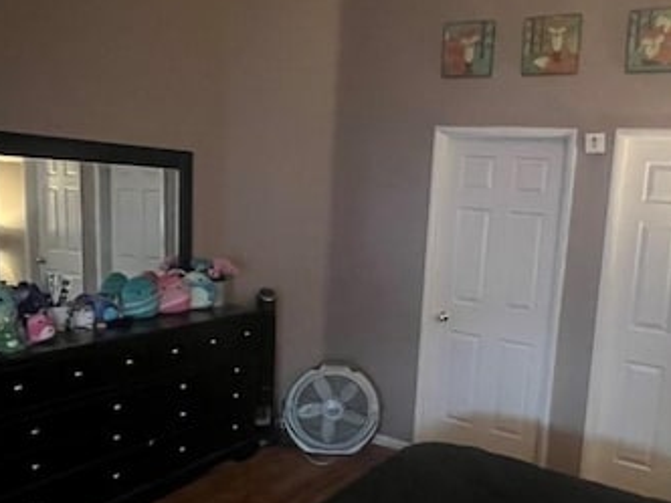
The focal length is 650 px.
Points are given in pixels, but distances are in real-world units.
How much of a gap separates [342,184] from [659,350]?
6.51ft

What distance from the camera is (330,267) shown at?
3.98 m

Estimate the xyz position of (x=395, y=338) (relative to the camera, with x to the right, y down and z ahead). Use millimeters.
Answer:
(364, 516, 3783)

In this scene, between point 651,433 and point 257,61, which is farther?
point 257,61

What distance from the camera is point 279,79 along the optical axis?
12.7 feet

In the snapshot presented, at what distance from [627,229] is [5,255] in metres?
2.83

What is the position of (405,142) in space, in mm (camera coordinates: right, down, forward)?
(406, -612, 3644)

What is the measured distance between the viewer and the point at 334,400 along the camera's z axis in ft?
12.0

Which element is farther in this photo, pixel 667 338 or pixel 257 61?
pixel 257 61

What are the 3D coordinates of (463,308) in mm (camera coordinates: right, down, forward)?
(731, 321, 3567)

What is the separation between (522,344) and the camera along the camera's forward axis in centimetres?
338

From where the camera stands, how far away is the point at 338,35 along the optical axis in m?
3.83

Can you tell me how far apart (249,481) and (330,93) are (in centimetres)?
222

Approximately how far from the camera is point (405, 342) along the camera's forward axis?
375 centimetres

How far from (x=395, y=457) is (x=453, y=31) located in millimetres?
2274

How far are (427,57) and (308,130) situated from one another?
2.71 feet

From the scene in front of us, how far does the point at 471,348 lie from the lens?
11.7 feet

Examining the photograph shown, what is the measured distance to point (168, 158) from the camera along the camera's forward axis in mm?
3621

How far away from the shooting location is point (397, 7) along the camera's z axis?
11.9 feet

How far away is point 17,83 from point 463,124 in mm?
2107

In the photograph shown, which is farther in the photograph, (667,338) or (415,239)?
(415,239)
